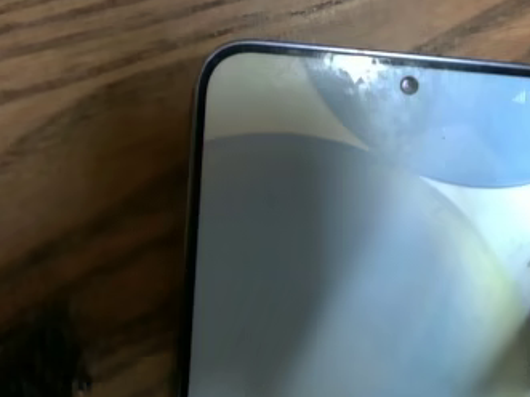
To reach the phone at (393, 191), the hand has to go right.
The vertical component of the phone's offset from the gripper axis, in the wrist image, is 3 centimetres up.
